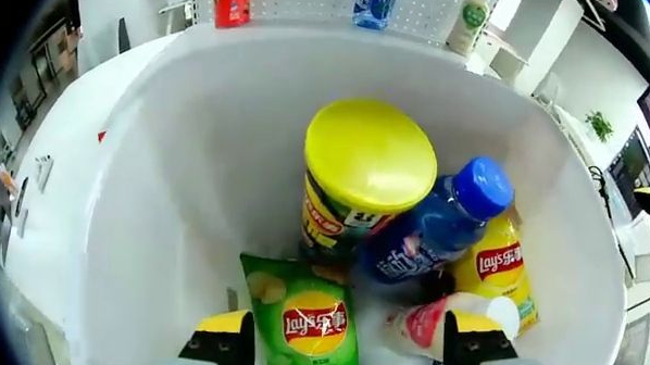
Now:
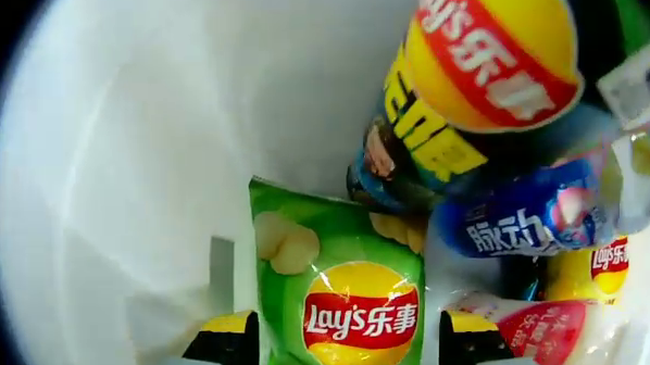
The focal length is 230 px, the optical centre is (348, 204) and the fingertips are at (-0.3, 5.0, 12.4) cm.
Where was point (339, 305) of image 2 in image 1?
[301, 315]
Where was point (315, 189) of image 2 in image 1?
[279, 255]
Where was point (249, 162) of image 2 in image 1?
[239, 245]
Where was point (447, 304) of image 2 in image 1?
[382, 316]
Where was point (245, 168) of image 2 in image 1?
[236, 248]
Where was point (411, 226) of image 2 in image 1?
[337, 270]
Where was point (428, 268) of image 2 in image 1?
[362, 295]
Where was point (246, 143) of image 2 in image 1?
[236, 234]
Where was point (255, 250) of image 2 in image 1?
[250, 294]
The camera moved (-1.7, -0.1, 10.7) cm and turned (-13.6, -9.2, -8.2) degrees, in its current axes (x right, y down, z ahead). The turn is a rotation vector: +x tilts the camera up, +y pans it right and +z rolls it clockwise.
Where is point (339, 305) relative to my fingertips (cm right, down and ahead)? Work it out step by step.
Same point in image 1: (301, 315)
Lens distortion: too large to triangulate
Depth by eye ~ 10.5 cm
Right of the camera ~ -0.4 cm
Down from the camera ~ 5.0 cm
From the fingertips = (right, down, depth) - fingertips = (-0.4, 5.0, 10.5) - (-0.3, 5.0, 12.4) = (-0.1, 0.0, -1.9) cm
Would the fingertips close on that exact spot? yes
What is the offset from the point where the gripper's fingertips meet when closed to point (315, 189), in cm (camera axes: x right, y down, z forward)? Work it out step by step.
Same point in image 1: (279, 255)
Lens distortion: small
Without the rotation = (279, 255) rotated by (13.6, 9.2, 8.2) degrees = (316, 192)
Shift in y = 192 - 189 = 3 px, too small to triangulate
Depth by eye ~ 18.1 cm
Right of the camera = (x - centre x) * depth / focal length = (315 - 348) * 18.1 / 230 = -2.6 cm
Down from the camera = (y - centre y) * depth / focal length = (189 - 204) * 18.1 / 230 = -1.2 cm
From the fingertips = (right, down, depth) - fingertips = (-2.6, -1.2, 18.1) - (-0.3, 5.0, 12.4) = (-2.3, -6.2, 5.7) cm
Would the fingertips close on that exact spot? no
